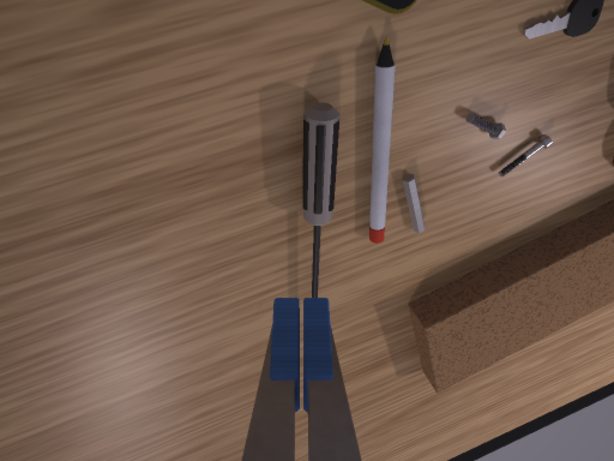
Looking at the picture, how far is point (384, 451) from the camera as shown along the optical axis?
47.3 cm

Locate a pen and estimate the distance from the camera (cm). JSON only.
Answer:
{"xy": [381, 141], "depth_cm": 20.1}

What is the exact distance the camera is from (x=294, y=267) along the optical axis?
0.801ft

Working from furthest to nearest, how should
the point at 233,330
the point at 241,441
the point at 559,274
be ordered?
1. the point at 241,441
2. the point at 559,274
3. the point at 233,330

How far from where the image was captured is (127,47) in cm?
14.9

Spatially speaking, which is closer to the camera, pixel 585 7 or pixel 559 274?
pixel 585 7

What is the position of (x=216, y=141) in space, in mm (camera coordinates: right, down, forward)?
(-38, -38, 181)

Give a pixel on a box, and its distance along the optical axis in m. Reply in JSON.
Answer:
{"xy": [516, 299], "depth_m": 0.309}

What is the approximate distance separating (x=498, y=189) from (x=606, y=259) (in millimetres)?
129

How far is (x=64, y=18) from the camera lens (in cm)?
13.7

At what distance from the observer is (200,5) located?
148 mm

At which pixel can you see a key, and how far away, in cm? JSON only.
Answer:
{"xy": [570, 21], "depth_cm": 20.2}

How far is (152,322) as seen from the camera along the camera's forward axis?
0.232 meters

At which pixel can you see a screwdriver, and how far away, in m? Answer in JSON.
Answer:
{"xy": [319, 173], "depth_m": 0.190}

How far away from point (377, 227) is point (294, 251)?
48mm

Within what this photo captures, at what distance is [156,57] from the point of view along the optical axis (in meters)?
0.153

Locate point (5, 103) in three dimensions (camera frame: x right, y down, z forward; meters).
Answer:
(-0.103, -0.043, 0.146)

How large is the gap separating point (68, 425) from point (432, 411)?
0.341 m

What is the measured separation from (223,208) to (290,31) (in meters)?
0.083

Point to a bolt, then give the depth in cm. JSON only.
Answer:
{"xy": [487, 126], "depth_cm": 22.1}

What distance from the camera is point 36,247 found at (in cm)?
18.3

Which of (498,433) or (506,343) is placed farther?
(498,433)
